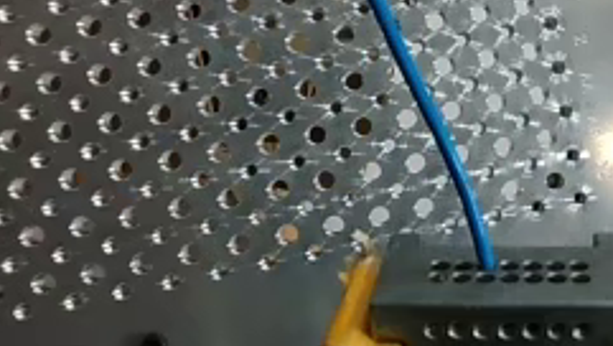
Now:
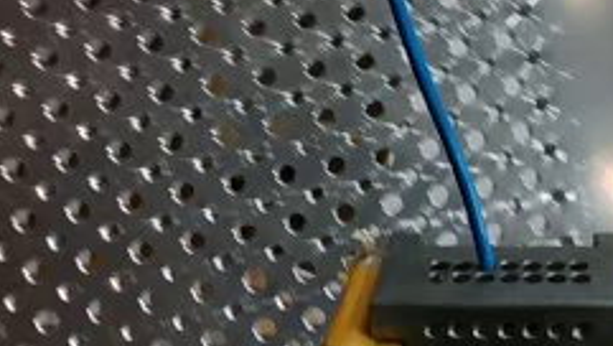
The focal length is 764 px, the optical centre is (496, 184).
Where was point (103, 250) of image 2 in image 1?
[124, 113]
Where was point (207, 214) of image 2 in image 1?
[222, 81]
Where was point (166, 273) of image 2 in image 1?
[185, 136]
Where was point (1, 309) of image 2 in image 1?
[29, 167]
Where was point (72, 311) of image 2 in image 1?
[96, 171]
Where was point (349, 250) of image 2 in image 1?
[358, 117]
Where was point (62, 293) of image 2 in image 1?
[86, 154]
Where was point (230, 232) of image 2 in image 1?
[244, 98]
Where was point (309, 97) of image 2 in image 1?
out of view
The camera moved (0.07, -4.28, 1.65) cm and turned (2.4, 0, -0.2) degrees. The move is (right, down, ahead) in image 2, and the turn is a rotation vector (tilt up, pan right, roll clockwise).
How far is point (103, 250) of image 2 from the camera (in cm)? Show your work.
Match in image 1: (124, 113)
Lens distortion: small
Without the rotation = (124, 113) rotated by (-2.4, 0, 0.2) degrees = (125, 144)
Shift in y = 144 - 250 = -106 px
Pixels from centre = 144 - 184 = -40 px
Depth = (focal length · move down - pixels from centre · move ahead) / shift = (764 · (-4.28) - (-40) · 1.65) / (-106) = (-3269.92 - (-66)) / (-106) = -3203.92 / (-106) = 30.2 cm
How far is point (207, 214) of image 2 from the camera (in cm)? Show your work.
Match in image 1: (222, 81)
Lens distortion: small
Without the rotation = (222, 81) rotated by (-2.4, 0, 0.2) degrees = (224, 112)
Shift in y = 112 - 214 = -102 px
Pixels from centre = 112 - 184 = -72 px
Depth = (focal length · move down - pixels from centre · move ahead) / shift = (764 · (-4.28) - (-72) · 1.65) / (-102) = (-3269.92 - (-118.8)) / (-102) = -3151.12 / (-102) = 30.9 cm
